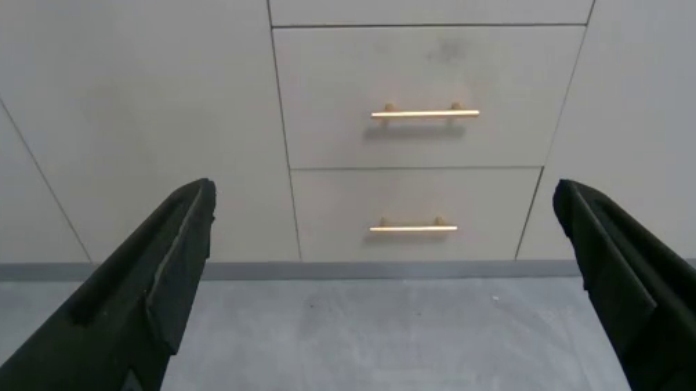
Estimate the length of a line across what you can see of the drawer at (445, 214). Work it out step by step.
Actual span ≈ 41.3 cm
Edges: (297, 216), (527, 214)
Span in pixels = √((527 - 297)² + (216 - 214)²) = 230 px
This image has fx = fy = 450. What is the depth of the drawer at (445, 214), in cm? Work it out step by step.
Depth = focal length × actual span / span in pixels = 450 × 41.3 / 230 = 80.8 cm
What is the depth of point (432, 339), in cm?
79.9
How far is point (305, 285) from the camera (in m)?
0.893
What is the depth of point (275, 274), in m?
0.916
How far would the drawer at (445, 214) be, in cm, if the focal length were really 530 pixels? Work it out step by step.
Depth = focal length × actual span / span in pixels = 530 × 41.3 / 230 = 95.2 cm
